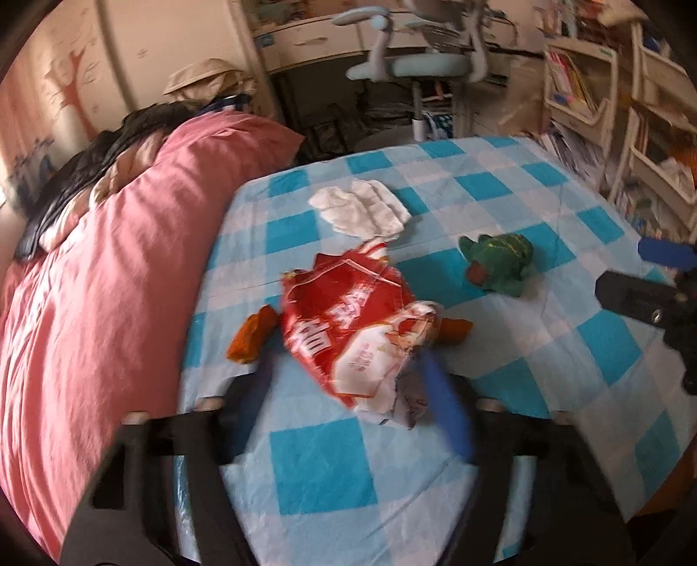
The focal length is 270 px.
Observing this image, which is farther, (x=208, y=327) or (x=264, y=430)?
(x=208, y=327)

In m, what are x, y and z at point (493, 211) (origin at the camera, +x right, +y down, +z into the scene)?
(0.149, -0.073, 0.237)

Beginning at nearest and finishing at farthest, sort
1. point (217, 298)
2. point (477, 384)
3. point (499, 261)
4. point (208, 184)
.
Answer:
point (477, 384) → point (499, 261) → point (217, 298) → point (208, 184)

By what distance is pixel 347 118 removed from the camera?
129.8cm

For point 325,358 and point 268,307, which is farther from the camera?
point 268,307

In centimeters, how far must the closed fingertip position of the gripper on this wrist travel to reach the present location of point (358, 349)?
0.7

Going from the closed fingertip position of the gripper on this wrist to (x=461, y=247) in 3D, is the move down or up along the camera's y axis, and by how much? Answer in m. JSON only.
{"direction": "up", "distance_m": 0.062}

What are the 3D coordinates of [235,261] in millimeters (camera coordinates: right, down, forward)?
(-112, -22, 254)

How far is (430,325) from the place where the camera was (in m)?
0.118

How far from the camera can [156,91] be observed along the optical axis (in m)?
0.733

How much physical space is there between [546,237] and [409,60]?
0.703 m

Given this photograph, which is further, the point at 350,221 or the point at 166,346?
the point at 350,221

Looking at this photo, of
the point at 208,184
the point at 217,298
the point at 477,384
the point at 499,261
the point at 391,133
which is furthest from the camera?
the point at 391,133

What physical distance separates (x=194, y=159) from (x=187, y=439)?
0.463 m

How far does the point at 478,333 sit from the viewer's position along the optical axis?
0.163 metres

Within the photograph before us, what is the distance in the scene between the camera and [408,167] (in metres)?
0.318

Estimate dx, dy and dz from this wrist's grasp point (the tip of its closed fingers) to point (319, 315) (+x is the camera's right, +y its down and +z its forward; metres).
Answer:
(-0.017, -0.014, 0.040)

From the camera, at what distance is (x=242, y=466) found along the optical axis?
129 millimetres

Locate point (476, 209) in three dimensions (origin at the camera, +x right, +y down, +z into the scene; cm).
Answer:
(13.2, -7.5, 24.4)

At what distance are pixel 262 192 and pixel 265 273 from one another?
0.157 metres

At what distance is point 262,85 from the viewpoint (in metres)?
0.835

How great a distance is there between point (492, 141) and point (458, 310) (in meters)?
0.324

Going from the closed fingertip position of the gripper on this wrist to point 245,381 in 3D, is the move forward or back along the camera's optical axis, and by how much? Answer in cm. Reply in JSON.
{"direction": "back", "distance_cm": 4.3}

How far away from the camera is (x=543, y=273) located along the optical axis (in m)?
0.179

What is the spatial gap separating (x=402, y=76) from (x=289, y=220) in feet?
2.214

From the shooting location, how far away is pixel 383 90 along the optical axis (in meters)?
1.246

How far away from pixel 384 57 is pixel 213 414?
84.6 cm
